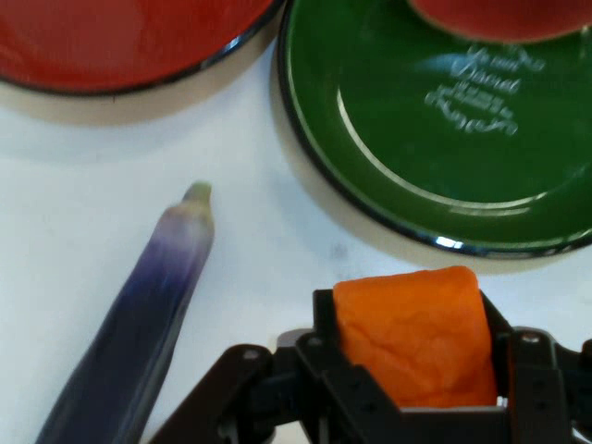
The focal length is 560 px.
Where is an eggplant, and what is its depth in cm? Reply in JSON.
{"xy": [149, 315], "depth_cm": 26.5}
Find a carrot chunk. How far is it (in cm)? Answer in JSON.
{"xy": [416, 338], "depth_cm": 15.0}
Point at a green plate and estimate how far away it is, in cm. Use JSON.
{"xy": [388, 121], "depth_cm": 31.8}
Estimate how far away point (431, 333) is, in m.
0.15
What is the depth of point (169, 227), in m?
0.29
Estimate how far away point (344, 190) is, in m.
0.28
